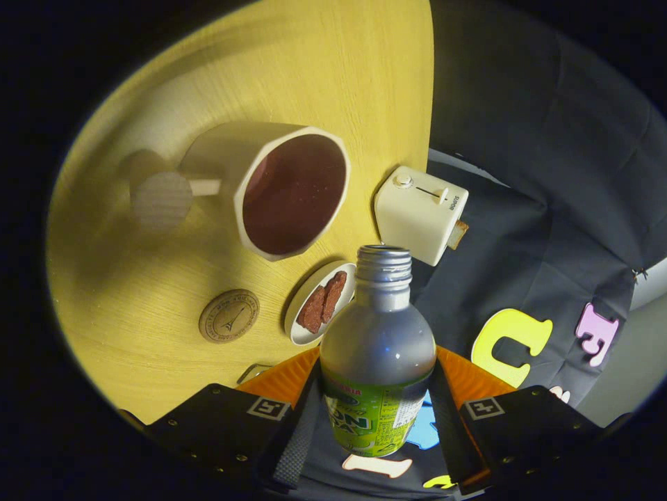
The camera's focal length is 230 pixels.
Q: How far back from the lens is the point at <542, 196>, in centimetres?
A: 61.4 cm
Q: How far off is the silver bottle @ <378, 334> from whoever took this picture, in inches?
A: 3.6 in
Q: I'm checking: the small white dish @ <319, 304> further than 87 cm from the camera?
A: Nope
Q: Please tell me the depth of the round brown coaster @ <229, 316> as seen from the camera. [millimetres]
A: 249 mm
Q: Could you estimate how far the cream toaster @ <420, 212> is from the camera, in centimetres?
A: 37.1 cm
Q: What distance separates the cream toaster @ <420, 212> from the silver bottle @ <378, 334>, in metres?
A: 0.330 m
